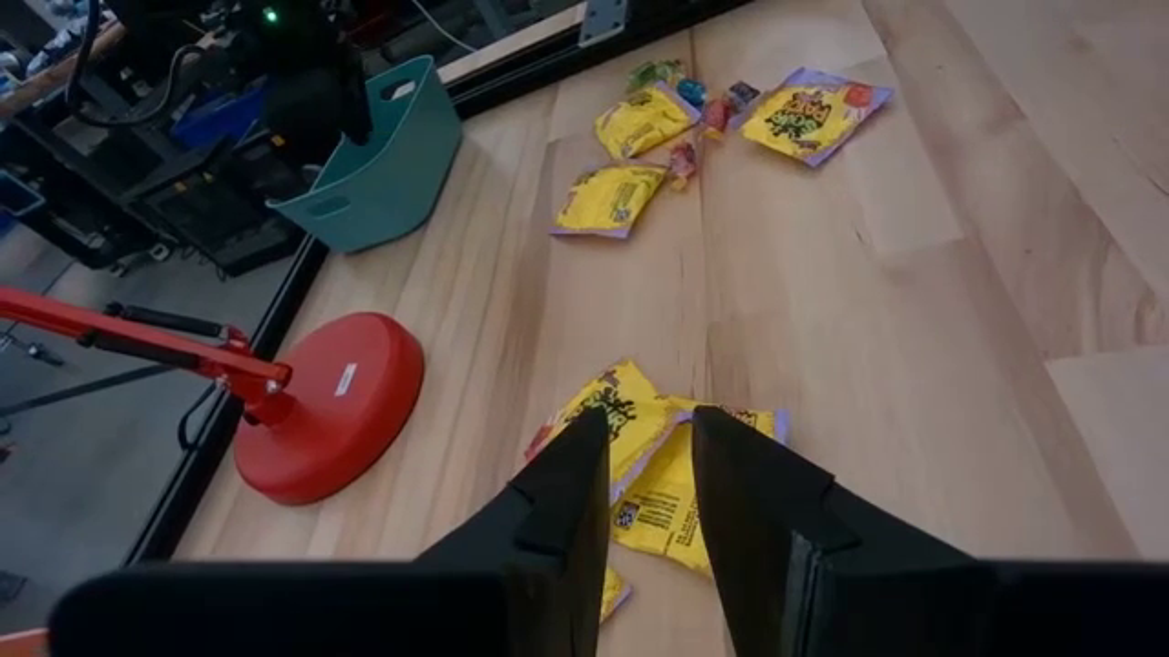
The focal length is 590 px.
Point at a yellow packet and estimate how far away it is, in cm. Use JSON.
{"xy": [651, 117], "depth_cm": 47.7}
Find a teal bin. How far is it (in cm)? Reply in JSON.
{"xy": [368, 203], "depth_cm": 51.6}
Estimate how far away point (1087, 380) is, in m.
0.231
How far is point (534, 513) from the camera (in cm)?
6.7
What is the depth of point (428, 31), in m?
3.254
